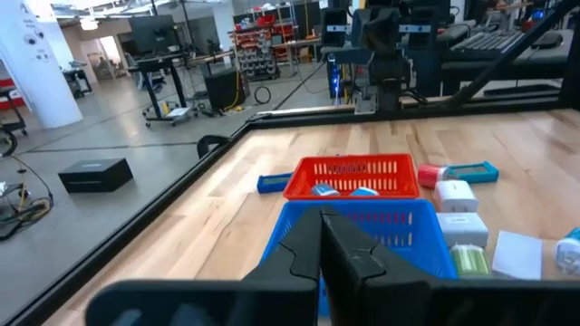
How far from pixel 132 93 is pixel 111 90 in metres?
0.493

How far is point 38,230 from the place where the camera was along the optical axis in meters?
2.232

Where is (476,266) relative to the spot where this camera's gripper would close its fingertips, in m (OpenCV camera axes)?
(0.147, 0.067, 0.139)

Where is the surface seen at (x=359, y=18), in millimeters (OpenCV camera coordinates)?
(107, -237, 469)

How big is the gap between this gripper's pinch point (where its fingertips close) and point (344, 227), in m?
0.025

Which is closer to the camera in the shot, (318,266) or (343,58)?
(318,266)

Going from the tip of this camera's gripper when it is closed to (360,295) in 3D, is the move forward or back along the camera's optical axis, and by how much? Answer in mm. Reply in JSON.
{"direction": "back", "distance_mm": 49}

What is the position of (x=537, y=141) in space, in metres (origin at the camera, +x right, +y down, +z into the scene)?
(0.416, -0.041, 0.493)

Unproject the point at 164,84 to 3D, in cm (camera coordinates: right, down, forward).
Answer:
(-248.8, -157.5, 566.8)

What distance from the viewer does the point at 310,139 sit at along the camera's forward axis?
672mm

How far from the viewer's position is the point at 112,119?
17.204ft

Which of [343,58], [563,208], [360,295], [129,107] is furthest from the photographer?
[129,107]

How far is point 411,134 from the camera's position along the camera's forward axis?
1.979 ft

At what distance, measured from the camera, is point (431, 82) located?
0.944m

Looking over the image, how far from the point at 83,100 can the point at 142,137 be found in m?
3.060

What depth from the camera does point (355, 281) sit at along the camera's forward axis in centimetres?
6.3

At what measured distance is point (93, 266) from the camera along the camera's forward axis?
0.358m

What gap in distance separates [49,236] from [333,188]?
2.538 metres

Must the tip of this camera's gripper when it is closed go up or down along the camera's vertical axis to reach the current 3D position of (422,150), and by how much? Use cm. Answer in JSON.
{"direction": "up", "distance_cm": 4.6}

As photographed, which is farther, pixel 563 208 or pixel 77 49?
pixel 77 49

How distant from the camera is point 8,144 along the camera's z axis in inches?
126.99

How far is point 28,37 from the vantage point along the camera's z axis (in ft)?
14.835

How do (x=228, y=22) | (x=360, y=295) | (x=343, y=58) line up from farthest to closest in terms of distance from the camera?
(x=228, y=22)
(x=343, y=58)
(x=360, y=295)

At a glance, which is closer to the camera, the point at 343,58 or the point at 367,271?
the point at 367,271

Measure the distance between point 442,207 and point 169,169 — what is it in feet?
9.664

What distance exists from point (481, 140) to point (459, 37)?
62.3 centimetres

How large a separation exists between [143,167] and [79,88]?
3851mm
